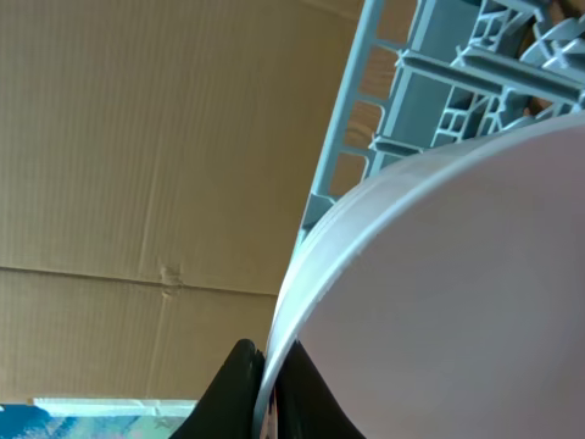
range delta the point at (168,404) minus the point at (574,362): 456 millimetres
the point at (529,71) range from camera: 208 millimetres
distance between the point at (529,71) and the point at (522,317): 133 millimetres
depth order the point at (143,140) vs the point at (329,181) - farther: the point at (143,140)
the point at (541,409) distance from viewpoint: 152 millimetres
